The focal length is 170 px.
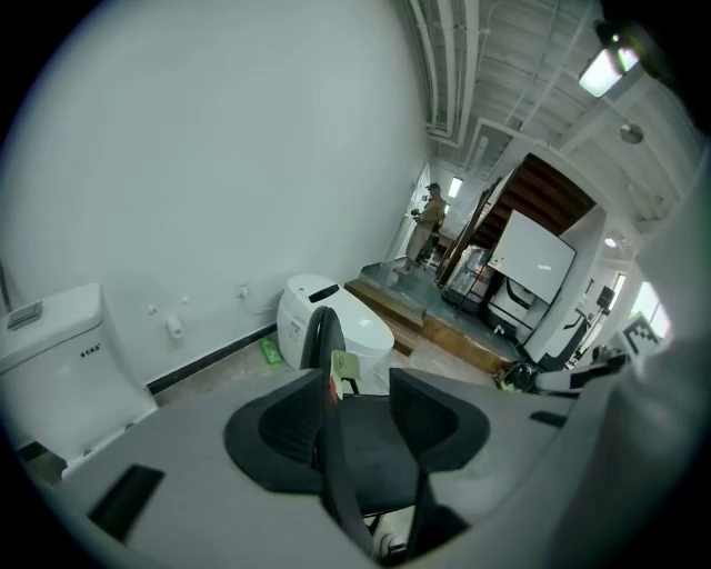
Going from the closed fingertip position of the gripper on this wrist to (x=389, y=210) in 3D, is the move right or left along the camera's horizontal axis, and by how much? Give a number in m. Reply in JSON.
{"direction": "right", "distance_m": 0.420}

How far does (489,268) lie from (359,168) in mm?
2488

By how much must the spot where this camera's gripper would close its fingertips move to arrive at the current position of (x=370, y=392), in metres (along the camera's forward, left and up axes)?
(0.929, -0.081, -0.672)

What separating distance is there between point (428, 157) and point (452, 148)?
1.528 feet

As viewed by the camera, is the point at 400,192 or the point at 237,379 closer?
the point at 237,379

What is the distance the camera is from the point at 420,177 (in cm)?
257.9

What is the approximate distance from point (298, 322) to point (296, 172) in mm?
761

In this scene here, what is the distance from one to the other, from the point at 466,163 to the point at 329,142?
113.63 inches

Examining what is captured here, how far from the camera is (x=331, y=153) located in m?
0.843

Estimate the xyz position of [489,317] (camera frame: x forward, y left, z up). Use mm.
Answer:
(2407, -2234, -516)

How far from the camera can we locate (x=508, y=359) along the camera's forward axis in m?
1.616

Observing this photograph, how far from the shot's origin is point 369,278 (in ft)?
7.585

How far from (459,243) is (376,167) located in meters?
2.965

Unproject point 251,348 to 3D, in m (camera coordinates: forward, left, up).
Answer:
(0.983, 0.708, -0.412)

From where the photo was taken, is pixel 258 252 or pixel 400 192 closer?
pixel 258 252

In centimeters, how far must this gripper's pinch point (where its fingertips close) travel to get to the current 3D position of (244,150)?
80.1

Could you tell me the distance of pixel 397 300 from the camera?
2.162 metres

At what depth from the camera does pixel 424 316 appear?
195.4 cm

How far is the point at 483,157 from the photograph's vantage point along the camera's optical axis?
2018 millimetres

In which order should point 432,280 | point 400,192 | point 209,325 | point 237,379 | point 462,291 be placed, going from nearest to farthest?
point 209,325 → point 237,379 → point 400,192 → point 462,291 → point 432,280

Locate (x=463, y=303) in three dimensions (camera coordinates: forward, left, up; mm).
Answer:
(2518, -1762, -283)

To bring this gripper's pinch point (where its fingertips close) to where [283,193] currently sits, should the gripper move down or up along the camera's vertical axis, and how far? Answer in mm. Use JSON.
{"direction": "up", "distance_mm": 518}

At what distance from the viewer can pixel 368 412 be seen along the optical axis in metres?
0.512

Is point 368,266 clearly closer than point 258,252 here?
No

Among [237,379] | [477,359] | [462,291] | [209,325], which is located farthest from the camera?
[462,291]

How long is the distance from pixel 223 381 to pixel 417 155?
3.156m

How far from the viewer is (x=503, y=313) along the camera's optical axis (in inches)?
88.33
